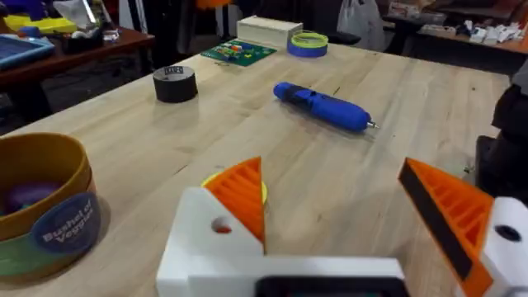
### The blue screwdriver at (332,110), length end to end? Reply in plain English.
It's 8.4in long.

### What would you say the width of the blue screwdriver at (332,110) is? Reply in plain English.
Just about 1.6in.

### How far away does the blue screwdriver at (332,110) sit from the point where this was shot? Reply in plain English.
It's about 21.1in away.

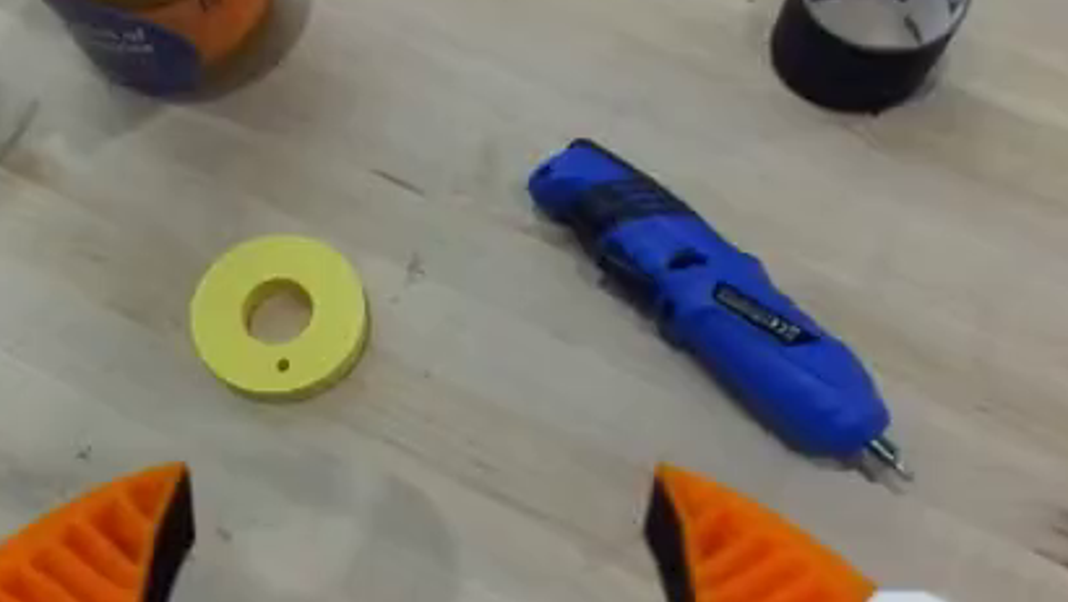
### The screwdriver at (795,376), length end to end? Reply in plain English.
It's 9.0in long.

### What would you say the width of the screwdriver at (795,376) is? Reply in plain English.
Just about 1.9in.

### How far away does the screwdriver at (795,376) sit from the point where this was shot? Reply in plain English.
It's about 16.5in away.

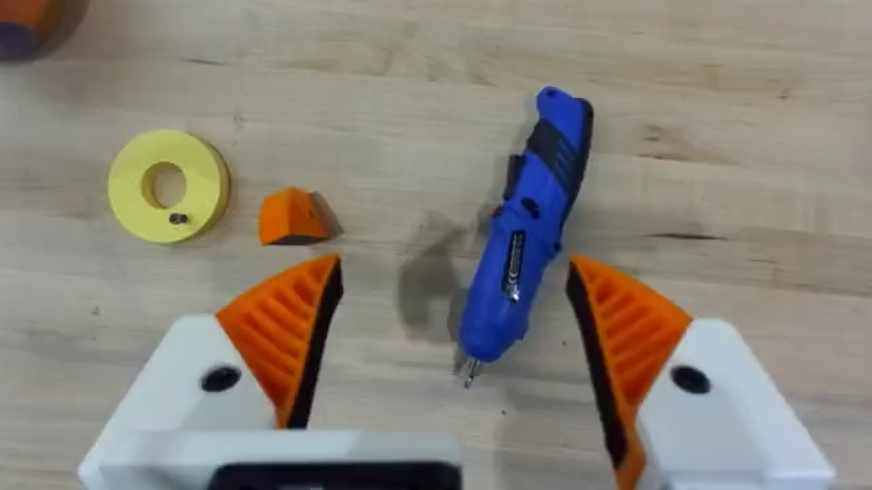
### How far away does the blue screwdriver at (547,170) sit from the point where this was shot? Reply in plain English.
It's about 14.0in away.

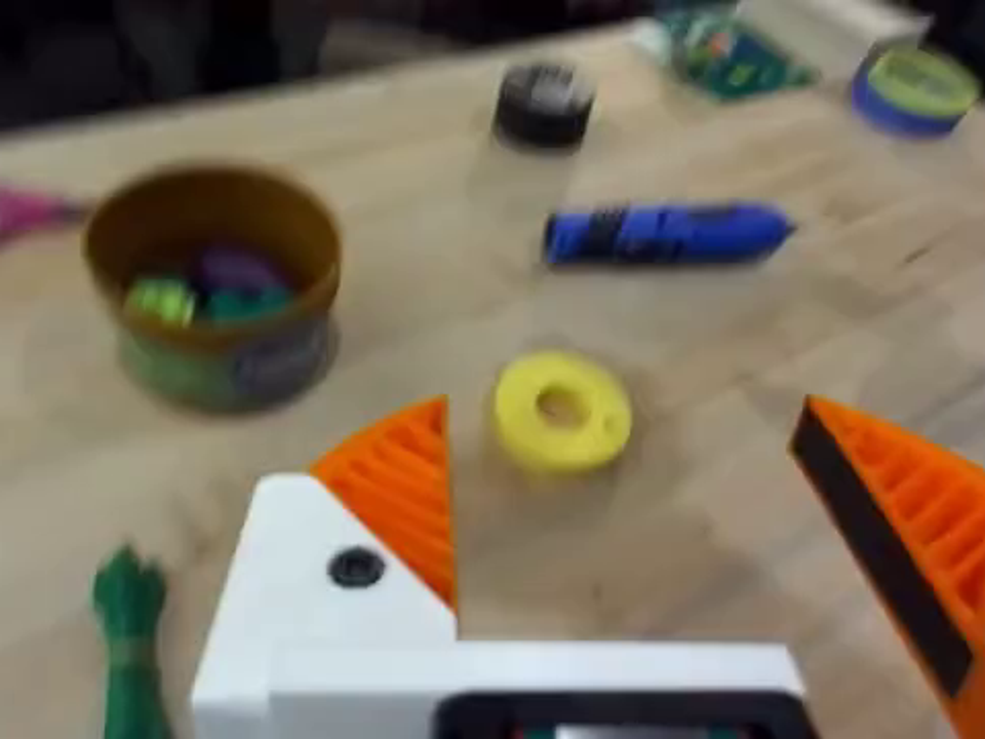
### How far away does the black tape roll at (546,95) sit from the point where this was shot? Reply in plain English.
It's about 26.9in away.

